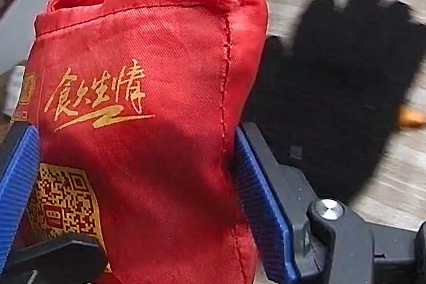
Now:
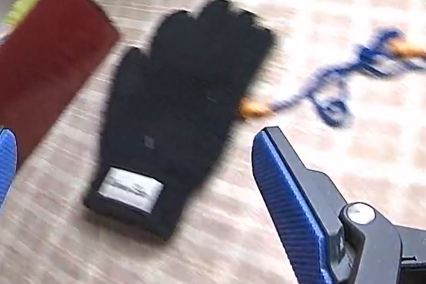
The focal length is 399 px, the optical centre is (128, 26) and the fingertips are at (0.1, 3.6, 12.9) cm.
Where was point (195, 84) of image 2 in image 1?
[344, 85]
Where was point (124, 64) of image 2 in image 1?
[264, 55]
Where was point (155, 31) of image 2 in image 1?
[299, 18]
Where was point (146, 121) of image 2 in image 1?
[290, 125]
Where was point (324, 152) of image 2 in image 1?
out of view
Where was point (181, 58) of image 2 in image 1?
[330, 53]
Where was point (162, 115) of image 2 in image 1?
[309, 120]
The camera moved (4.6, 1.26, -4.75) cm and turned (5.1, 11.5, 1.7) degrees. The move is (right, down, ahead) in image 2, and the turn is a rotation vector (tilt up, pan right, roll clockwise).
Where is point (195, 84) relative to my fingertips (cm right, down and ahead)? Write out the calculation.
In image 1: (344, 85)
Lens distortion: too large to triangulate
Estimated depth: about 29.3 cm
Right of the camera = (x - centre x) * depth / focal length = (195 - 128) * 29.3 / 399 = 4.9 cm
Down from the camera = (y - centre y) * depth / focal length = (84 - 26) * 29.3 / 399 = 4.3 cm
Offset = (right, down, depth) - fingertips = (4.9, 4.3, 29.3) - (0.1, 3.6, 12.9) = (4.8, 0.7, 16.4) cm
Would the fingertips close on that exact spot? no
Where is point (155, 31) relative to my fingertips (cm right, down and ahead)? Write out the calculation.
In image 1: (299, 18)
Lens distortion: too large to triangulate
Estimated depth: about 33.9 cm
Right of the camera = (x - centre x) * depth / focal length = (155 - 128) * 33.9 / 399 = 2.3 cm
Down from the camera = (y - centre y) * depth / focal length = (31 - 26) * 33.9 / 399 = 0.4 cm
Offset = (right, down, depth) - fingertips = (2.3, 0.4, 33.9) - (0.1, 3.6, 12.9) = (2.2, -3.2, 21.0) cm
Would the fingertips close on that exact spot? no
